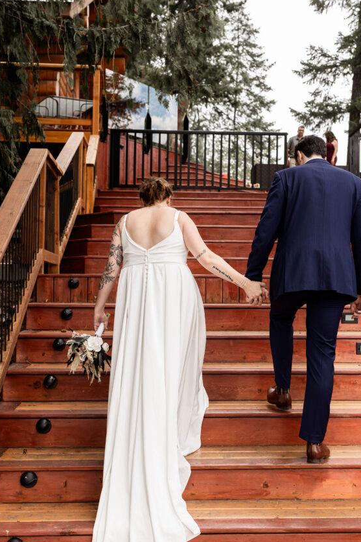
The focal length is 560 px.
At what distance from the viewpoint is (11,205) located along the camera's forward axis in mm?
3704

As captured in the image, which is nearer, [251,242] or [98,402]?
[98,402]

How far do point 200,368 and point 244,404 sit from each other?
56 centimetres

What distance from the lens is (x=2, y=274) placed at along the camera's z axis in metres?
3.64

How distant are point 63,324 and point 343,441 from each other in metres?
2.10

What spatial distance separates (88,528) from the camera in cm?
262

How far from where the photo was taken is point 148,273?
2.78 metres

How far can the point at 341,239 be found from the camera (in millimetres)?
2848

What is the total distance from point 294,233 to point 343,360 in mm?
1312

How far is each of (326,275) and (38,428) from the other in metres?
1.83

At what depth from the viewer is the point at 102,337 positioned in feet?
12.4

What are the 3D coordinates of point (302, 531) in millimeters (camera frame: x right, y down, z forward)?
(573, 1217, 2605)

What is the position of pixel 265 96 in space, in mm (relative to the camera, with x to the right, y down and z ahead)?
(3775, -7736, 24575)

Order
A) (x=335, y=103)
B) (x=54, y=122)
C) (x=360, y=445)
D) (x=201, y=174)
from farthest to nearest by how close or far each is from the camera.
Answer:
1. (x=335, y=103)
2. (x=201, y=174)
3. (x=54, y=122)
4. (x=360, y=445)

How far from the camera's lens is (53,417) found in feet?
10.6

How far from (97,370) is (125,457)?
509 mm

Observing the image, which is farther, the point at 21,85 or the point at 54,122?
the point at 54,122

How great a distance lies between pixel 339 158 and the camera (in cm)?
2231

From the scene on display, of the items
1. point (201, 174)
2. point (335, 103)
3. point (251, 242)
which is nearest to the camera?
point (251, 242)

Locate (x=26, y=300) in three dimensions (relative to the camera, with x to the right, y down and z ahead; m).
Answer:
(-1.12, 0.21, 4.06)

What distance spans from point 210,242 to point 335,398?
218 centimetres

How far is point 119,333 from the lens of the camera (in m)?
2.79
